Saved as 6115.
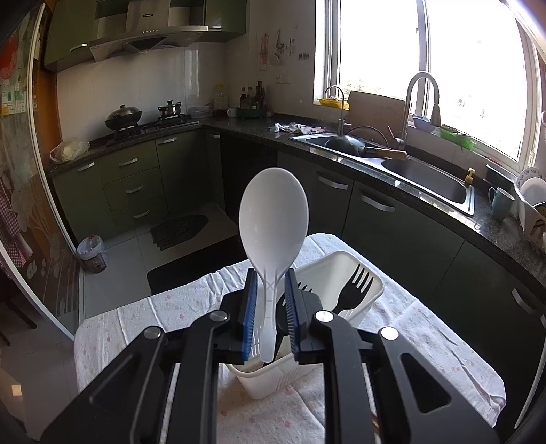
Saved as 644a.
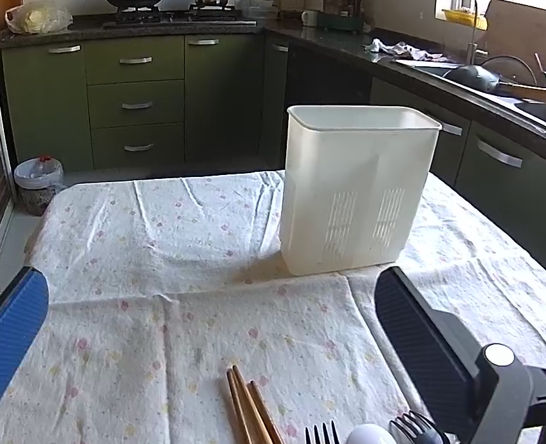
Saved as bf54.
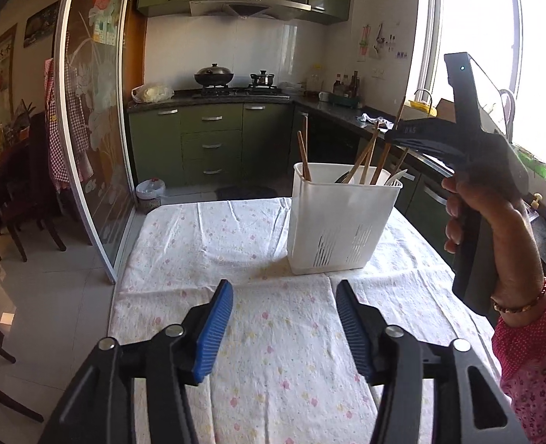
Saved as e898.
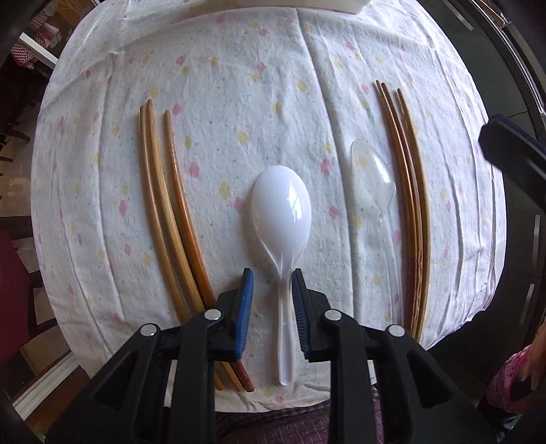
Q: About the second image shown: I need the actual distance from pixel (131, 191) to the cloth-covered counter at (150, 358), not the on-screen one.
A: 28.6 cm
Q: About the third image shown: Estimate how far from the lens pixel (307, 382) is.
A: 22.4 cm
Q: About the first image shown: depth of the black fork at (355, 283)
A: 18.8 cm
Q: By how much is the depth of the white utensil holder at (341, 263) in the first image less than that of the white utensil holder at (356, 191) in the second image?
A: 15.6 cm
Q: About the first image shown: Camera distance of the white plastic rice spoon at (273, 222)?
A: 11.3 cm
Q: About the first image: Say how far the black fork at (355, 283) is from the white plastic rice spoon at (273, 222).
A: 12.4 cm
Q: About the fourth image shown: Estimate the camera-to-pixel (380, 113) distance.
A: 13.2 cm
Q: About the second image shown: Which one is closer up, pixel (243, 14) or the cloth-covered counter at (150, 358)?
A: The cloth-covered counter at (150, 358)
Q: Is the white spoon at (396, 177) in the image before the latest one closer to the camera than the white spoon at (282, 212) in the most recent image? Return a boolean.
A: False
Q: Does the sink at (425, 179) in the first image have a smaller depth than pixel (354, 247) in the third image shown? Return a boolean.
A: False
